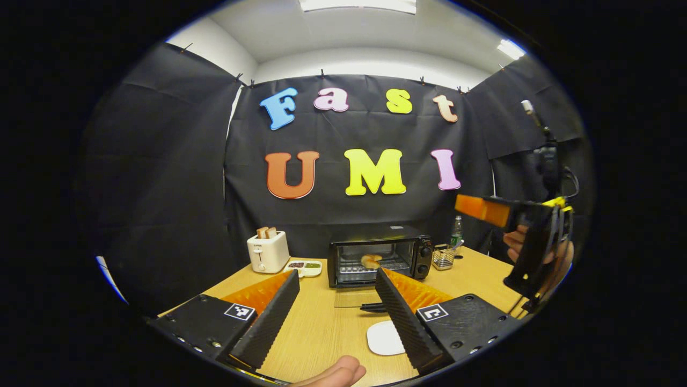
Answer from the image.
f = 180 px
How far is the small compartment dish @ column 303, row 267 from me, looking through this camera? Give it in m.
Maybe 0.635 m.
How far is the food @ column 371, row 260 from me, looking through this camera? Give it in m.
Maybe 0.544 m.
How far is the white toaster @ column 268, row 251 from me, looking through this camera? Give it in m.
Maybe 0.567 m.
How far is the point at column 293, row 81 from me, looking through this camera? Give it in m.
Maybe 0.919 m.
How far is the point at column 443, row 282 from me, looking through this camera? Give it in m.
Maybe 0.425 m.
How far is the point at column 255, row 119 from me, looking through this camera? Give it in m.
Maybe 0.893 m.
